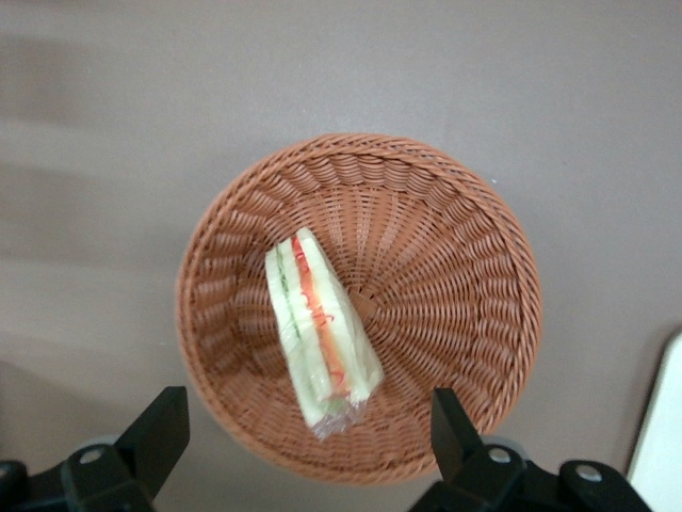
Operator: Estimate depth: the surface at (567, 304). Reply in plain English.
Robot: The z-distance from the camera to the surface at (567, 304) is 37.3 cm.
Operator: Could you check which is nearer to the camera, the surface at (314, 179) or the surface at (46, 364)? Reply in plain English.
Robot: Comparing the surface at (314, 179) with the surface at (46, 364), the nearer to the camera is the surface at (314, 179).
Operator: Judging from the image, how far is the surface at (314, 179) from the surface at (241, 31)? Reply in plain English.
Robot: The surface at (314, 179) and the surface at (241, 31) are 14.0 cm apart.
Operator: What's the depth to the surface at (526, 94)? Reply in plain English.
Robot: The scene depth at the surface at (526, 94) is 34.4 cm.
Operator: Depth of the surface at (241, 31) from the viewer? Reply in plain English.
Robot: Seen from the camera, the surface at (241, 31) lies at a depth of 34.4 cm.
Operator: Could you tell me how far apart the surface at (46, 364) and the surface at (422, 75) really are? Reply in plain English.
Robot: The distance of the surface at (46, 364) from the surface at (422, 75) is about 44.5 cm.
